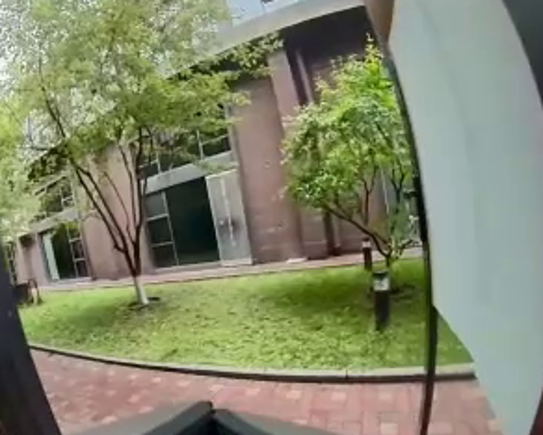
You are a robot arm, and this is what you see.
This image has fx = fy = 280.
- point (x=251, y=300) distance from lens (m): 3.86
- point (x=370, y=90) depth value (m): 2.89
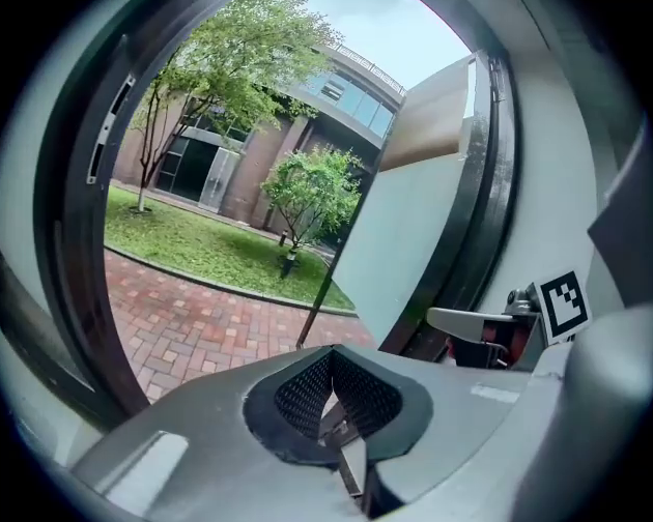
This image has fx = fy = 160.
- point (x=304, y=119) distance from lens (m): 4.94
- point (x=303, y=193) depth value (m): 2.76
